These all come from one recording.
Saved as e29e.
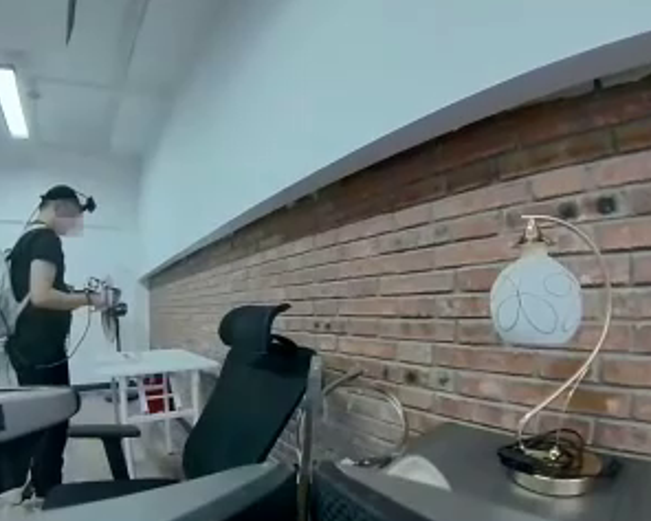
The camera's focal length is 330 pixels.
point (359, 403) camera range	3.1 feet.
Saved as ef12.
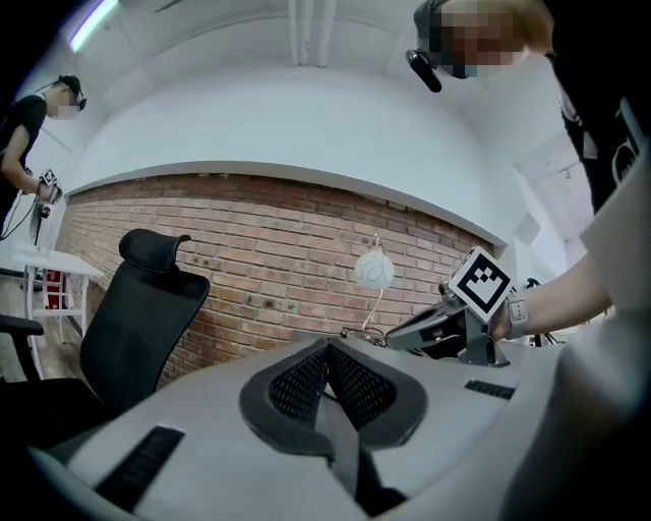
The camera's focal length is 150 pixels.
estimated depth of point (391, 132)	2.3 feet.
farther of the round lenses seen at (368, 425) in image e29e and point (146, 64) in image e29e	Point (146, 64) in image e29e.
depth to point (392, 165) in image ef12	2.1 feet.
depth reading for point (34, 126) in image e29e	10.0 feet.
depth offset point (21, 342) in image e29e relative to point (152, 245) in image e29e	-6.2 feet.
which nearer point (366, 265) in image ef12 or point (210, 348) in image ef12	Point (366, 265) in image ef12.
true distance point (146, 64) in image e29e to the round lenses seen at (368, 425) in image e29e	10.7 feet.
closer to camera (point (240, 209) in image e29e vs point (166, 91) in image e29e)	Point (240, 209) in image e29e.
